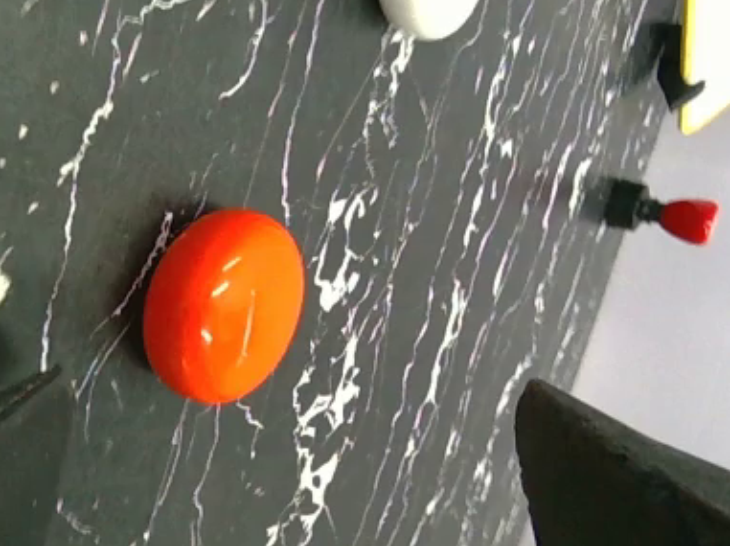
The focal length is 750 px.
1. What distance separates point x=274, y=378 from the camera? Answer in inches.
9.4in
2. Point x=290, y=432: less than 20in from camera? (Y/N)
Y
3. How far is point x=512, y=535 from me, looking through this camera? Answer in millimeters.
690mm
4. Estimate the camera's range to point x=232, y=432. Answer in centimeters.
22.7cm
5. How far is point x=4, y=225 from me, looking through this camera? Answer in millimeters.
137mm
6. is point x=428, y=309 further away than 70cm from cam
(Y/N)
N
